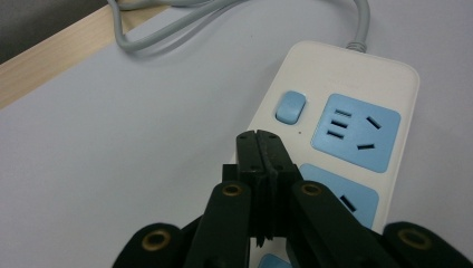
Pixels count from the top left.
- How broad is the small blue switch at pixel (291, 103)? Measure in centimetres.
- 1.2 cm.
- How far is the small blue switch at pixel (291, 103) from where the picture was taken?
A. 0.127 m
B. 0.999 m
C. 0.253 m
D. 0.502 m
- A
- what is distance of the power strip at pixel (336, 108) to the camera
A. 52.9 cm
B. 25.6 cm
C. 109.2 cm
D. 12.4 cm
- D
